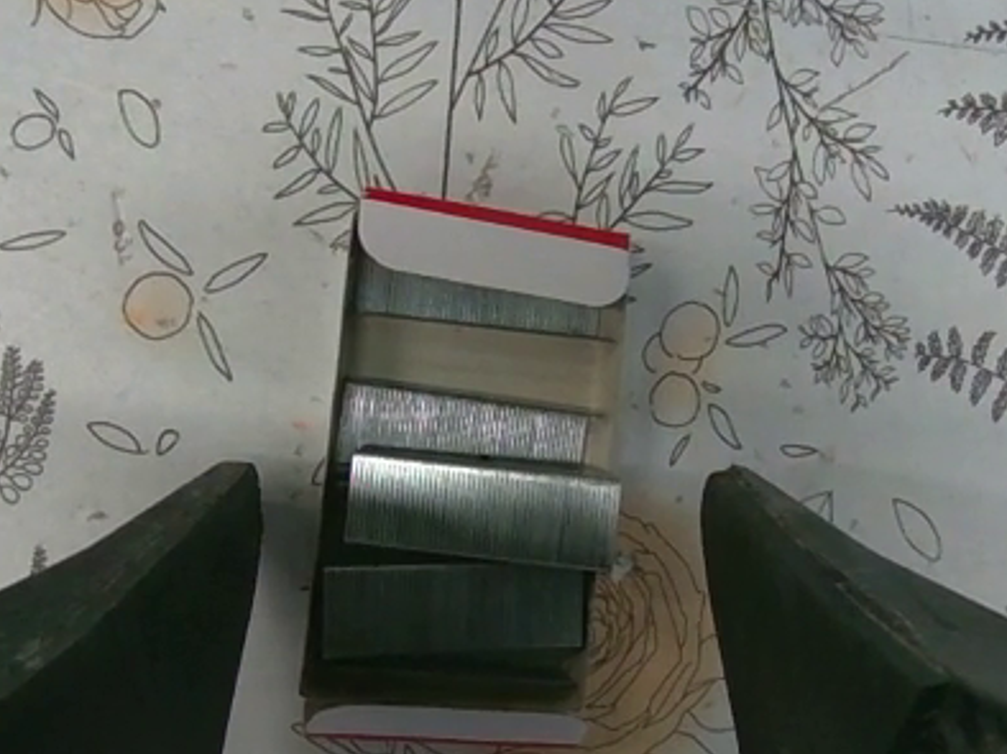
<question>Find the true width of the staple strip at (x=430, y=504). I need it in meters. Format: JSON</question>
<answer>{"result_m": 0.012}</answer>
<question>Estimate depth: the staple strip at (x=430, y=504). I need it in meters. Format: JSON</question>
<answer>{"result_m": 0.148}</answer>
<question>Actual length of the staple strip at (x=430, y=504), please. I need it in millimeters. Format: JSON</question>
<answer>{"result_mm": 36}</answer>
